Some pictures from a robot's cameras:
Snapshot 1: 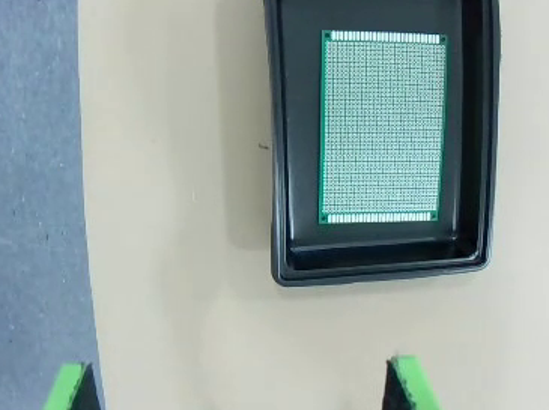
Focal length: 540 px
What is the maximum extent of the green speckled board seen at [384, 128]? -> 11.9 cm
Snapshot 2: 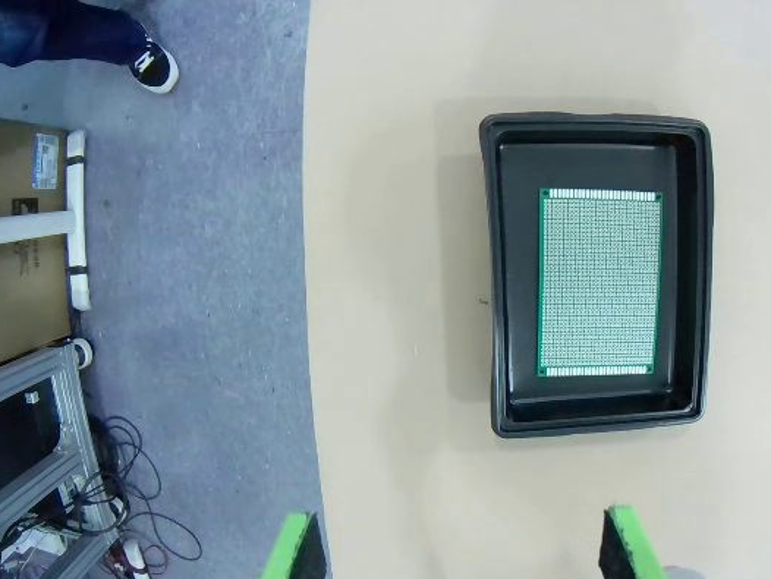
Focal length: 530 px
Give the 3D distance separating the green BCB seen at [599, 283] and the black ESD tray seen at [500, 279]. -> 7.4 cm
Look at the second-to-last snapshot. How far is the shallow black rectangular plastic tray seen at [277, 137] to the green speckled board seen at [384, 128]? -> 7.7 cm
